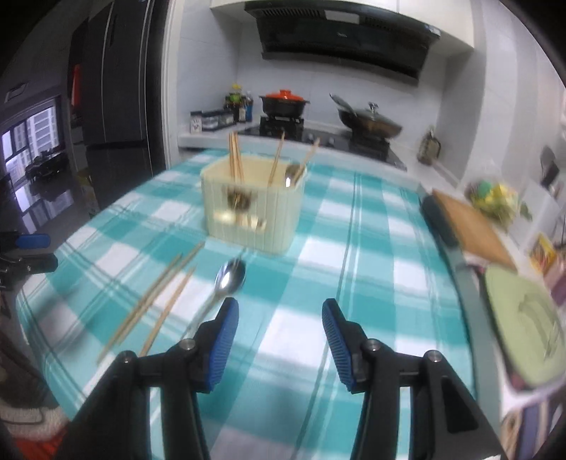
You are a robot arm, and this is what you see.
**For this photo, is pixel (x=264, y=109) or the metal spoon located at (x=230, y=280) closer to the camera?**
That would be the metal spoon located at (x=230, y=280).

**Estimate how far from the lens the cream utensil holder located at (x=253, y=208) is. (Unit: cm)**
Somewhere near 31.6 cm.

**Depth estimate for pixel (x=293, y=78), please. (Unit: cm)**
99.4 cm.

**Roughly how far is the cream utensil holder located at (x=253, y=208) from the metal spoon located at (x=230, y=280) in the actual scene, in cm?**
About 11.0 cm apart.

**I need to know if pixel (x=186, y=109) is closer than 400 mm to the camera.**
No

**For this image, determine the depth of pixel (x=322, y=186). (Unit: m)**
0.608 m.

